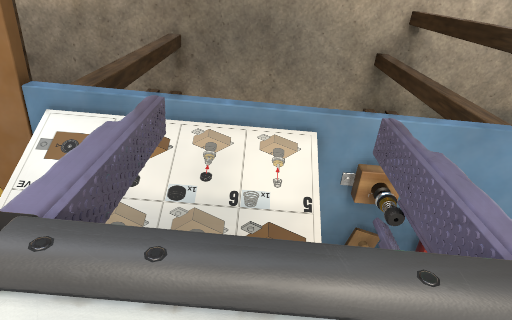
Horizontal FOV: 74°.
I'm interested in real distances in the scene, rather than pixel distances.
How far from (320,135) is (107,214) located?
44.1 cm

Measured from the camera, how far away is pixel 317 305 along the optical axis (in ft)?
0.210

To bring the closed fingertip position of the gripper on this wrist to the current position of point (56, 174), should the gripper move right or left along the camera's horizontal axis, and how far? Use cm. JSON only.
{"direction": "left", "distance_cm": 7.7}

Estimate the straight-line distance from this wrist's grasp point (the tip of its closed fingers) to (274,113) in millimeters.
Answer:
321

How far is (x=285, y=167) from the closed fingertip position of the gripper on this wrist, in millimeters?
289

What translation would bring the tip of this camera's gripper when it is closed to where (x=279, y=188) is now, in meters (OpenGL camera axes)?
(0.023, -0.061, -0.266)

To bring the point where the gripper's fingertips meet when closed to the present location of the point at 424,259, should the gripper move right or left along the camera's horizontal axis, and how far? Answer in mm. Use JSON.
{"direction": "right", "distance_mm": 29}

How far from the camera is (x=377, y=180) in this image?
541 mm

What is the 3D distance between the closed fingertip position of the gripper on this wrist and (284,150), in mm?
303

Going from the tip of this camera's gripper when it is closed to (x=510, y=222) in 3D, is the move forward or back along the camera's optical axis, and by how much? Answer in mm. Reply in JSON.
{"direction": "back", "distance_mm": 93}

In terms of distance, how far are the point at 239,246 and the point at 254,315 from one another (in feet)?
0.059

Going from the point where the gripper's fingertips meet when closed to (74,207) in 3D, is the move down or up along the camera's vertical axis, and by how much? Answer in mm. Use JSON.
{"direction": "down", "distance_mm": 36}

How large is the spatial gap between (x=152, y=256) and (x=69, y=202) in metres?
0.049

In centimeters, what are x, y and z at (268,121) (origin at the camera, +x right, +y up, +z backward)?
(1.9, 6.0, -53.0)

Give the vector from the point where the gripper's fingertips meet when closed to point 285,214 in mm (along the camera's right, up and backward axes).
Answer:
(30, -93, -245)

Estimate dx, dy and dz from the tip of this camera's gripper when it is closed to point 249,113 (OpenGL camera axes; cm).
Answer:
(-2.0, 5.1, -31.8)

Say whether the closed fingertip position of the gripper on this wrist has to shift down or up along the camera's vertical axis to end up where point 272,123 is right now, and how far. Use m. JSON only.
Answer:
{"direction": "up", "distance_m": 0.036}

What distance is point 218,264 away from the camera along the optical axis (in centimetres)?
7.1

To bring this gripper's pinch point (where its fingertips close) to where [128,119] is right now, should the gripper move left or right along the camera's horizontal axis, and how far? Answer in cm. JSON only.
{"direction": "left", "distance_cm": 7.1}

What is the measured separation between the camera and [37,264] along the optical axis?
2.62 inches
